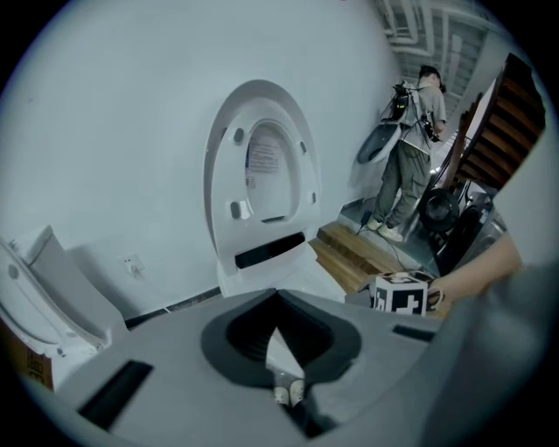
Question: Which of the toilet at x=261, y=202 and the point at x=331, y=159 is at the front, depth-wise?
Answer: The toilet at x=261, y=202.

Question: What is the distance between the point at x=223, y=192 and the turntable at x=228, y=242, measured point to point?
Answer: I don't see the turntable anywhere in the frame.

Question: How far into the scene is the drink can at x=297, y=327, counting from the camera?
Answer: There isn't a drink can in this view.

